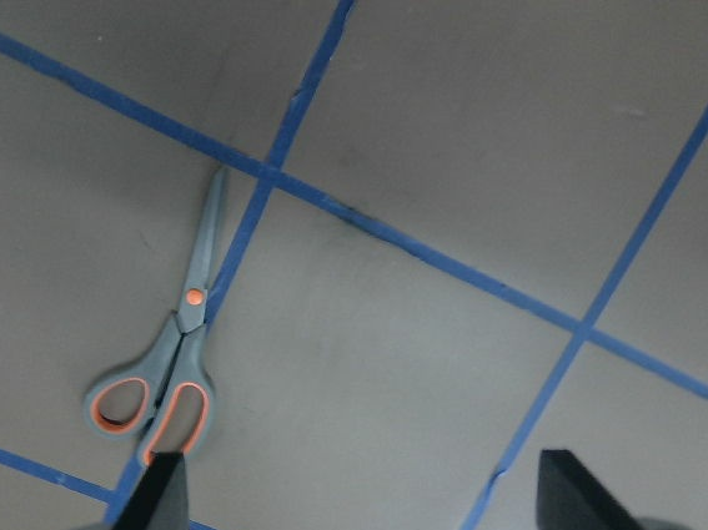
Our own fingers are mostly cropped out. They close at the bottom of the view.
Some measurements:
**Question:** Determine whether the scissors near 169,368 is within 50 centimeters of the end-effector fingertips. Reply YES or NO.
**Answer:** YES.

